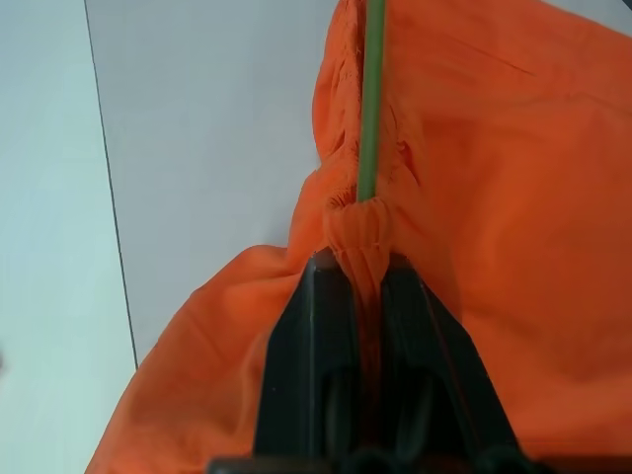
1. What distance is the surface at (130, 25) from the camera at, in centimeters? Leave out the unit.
34.8
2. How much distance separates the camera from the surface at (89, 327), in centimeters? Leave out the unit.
29.2
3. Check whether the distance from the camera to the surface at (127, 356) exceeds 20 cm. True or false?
True
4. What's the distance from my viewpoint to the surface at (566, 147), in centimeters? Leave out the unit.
19.7
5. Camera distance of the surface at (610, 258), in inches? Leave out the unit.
7.2
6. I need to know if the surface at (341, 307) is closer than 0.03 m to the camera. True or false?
False
